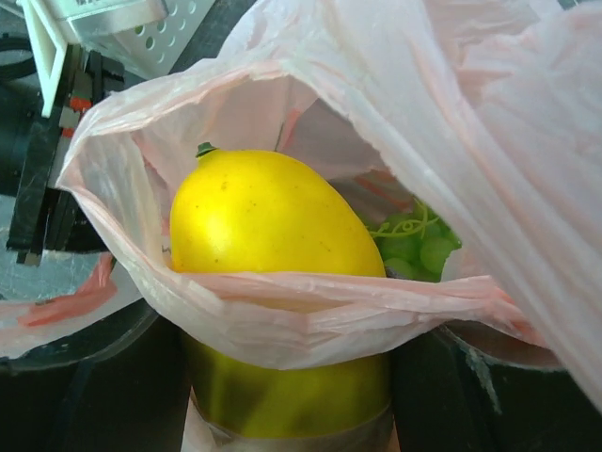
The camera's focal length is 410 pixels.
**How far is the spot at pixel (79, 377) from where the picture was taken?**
around 2.4in

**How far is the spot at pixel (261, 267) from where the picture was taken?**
around 3.6in

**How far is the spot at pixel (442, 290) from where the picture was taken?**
around 3.7in

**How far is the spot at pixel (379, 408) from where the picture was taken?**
around 4.2in

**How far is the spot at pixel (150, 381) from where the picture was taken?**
around 3.5in

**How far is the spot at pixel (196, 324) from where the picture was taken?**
around 3.4in

